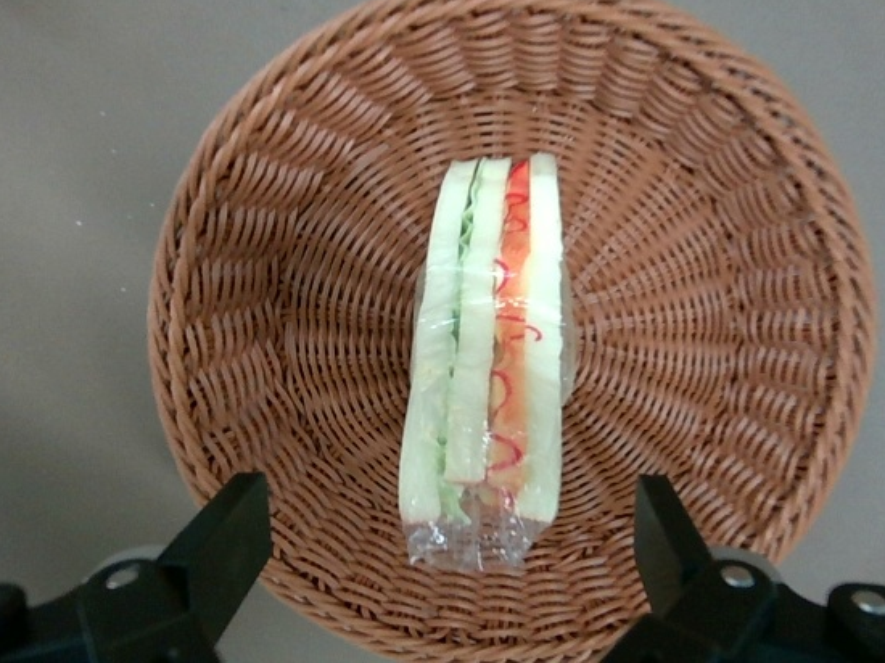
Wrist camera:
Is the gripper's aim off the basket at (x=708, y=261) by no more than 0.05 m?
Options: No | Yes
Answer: No
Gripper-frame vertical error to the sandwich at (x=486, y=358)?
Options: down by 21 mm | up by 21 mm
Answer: up by 21 mm
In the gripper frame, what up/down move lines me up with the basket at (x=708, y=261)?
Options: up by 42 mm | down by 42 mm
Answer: up by 42 mm
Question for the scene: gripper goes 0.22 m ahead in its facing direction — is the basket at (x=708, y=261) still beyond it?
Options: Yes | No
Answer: No
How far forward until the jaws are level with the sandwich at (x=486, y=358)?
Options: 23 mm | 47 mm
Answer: 47 mm
